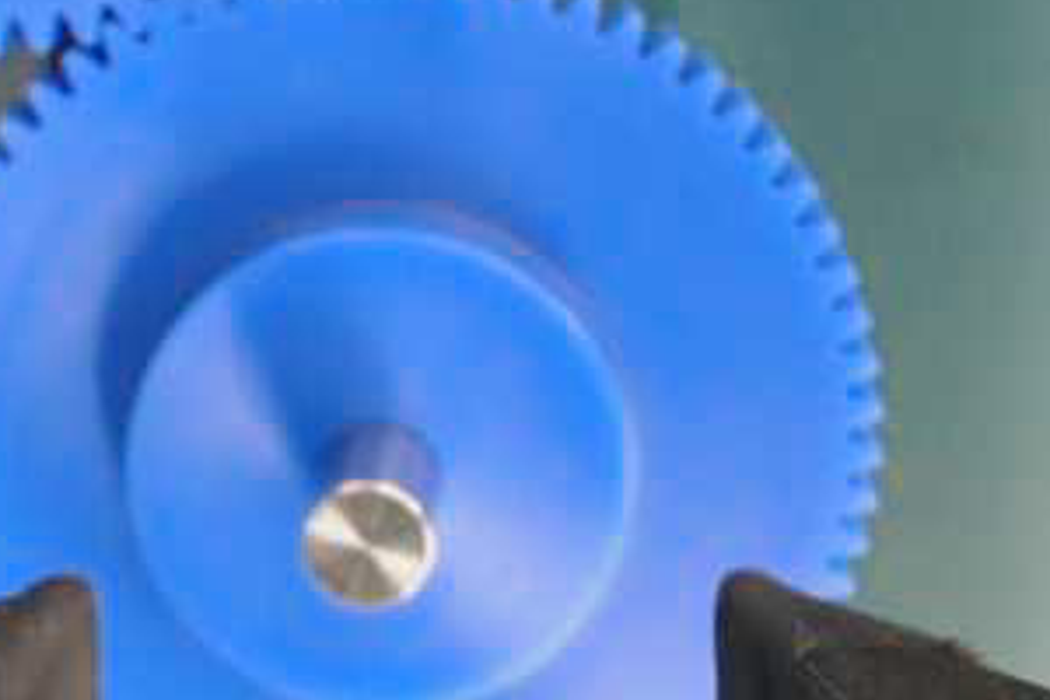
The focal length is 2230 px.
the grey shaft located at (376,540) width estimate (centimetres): 1.1
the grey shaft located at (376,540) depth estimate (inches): 8.1
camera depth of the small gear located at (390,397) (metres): 0.222
